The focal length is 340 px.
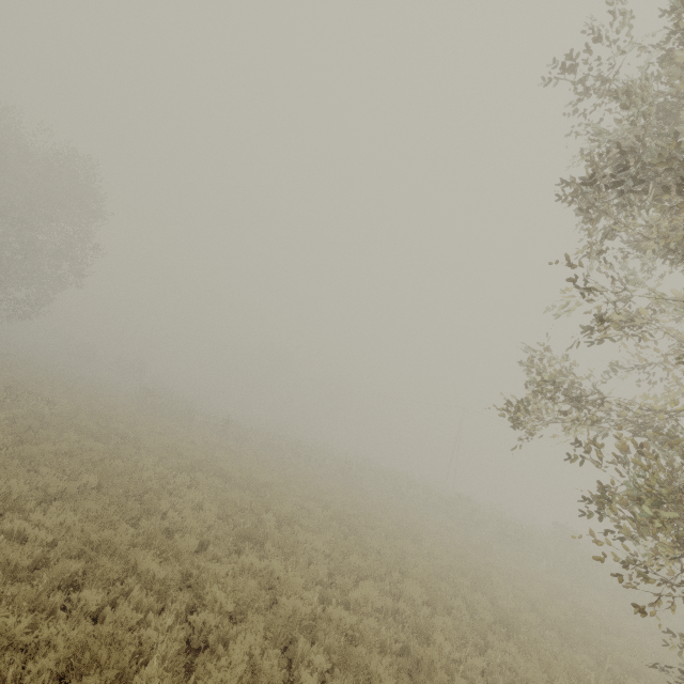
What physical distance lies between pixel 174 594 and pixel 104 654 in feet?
7.29

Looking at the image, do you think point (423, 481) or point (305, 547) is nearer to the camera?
point (305, 547)

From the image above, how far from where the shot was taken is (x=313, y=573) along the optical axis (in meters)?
8.56

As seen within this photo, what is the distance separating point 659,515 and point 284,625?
5742 mm

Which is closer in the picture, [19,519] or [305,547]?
[19,519]

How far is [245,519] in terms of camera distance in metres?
10.5

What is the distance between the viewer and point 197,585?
6.92 m

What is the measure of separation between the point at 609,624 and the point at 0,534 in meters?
18.5

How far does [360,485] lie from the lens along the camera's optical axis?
2575 cm

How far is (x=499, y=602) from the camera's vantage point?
10.8 metres

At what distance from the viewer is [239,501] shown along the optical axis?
490 inches

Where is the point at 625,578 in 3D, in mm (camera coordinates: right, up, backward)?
(16347, -13638, -19703)

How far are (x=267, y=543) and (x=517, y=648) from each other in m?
7.08

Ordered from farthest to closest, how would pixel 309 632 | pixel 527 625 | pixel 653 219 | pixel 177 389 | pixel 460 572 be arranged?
pixel 177 389 → pixel 460 572 → pixel 527 625 → pixel 309 632 → pixel 653 219

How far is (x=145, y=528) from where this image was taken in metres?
7.89

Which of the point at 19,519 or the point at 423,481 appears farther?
the point at 423,481

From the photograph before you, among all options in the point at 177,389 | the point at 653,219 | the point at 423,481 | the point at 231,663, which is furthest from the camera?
the point at 177,389

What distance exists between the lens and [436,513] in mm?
24906

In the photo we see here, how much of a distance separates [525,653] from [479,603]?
2.41 m

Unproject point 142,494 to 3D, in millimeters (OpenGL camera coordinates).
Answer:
(-5937, -4537, -10188)

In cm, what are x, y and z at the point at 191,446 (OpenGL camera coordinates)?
(-769, -534, -1752)

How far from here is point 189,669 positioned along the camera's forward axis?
489 centimetres
